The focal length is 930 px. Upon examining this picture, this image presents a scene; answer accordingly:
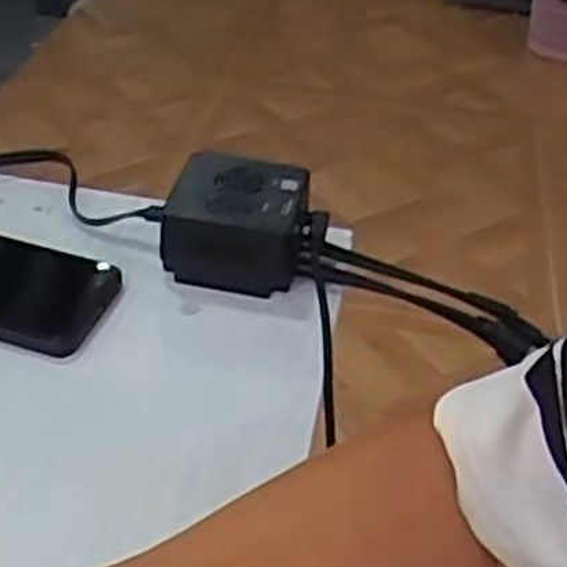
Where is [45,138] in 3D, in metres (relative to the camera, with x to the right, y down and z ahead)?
(-0.614, -0.374, 2.349)

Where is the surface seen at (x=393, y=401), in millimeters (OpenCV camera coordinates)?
(200, 215, 1732)

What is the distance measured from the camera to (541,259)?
2.044 m

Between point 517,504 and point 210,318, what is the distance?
0.235m

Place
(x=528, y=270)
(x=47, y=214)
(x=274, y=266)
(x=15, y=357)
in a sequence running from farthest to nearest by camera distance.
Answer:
(x=528, y=270) > (x=47, y=214) > (x=274, y=266) > (x=15, y=357)

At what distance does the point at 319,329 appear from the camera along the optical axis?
52.9 cm

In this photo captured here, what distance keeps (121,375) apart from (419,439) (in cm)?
17.9

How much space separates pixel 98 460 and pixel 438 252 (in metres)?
1.623

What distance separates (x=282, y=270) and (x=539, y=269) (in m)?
1.570

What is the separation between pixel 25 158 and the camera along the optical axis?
0.622 m

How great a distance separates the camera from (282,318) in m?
0.539

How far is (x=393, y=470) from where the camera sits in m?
0.368

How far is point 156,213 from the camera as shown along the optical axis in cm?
56.2

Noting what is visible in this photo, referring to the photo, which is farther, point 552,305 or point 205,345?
point 552,305

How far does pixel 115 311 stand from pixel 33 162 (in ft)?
0.576

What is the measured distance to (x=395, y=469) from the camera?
36.9 cm

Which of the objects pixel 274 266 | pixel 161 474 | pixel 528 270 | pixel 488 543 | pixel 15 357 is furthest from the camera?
pixel 528 270

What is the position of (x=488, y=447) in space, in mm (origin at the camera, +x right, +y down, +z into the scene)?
(75, 60, 350)

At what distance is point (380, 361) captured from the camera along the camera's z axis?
173.2cm

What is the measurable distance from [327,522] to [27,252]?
28.1cm

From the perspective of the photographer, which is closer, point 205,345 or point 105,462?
point 105,462

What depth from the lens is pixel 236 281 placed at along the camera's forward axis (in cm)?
54.8

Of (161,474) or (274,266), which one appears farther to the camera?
(274,266)
